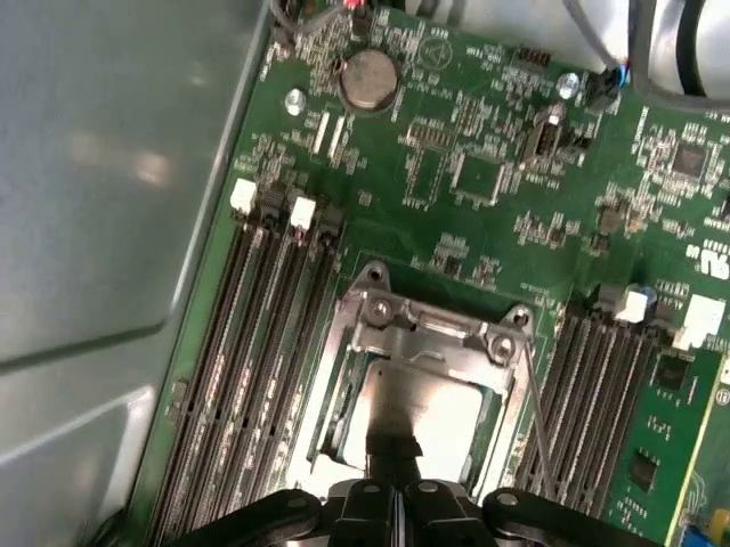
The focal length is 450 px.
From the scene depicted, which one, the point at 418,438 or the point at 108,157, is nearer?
the point at 108,157

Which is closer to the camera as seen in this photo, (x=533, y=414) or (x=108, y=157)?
(x=108, y=157)

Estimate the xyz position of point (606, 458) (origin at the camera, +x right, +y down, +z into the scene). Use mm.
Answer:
(88, 65, 163)

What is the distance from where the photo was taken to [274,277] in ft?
0.530

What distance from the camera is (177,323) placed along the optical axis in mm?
164

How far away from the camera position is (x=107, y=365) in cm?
12.5

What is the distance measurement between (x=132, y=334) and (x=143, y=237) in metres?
0.031

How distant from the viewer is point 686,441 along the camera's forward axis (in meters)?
0.137

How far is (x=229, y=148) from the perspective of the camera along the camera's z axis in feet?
0.536

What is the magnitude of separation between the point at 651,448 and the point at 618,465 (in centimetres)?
1.7

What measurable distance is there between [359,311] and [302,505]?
0.073 meters

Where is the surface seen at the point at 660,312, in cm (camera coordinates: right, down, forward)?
(9.8, 1.1, 14.7)

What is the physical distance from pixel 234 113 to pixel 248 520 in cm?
12.9

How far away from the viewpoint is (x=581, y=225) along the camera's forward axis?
16.6 cm

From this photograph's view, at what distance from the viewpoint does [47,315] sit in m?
0.094

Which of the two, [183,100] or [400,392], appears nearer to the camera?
[183,100]

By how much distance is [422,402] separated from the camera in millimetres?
158

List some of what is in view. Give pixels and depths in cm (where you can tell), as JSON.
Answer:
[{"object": "thin wire lever", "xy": [537, 423]}, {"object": "silver cpu", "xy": [443, 401], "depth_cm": 15.8}]
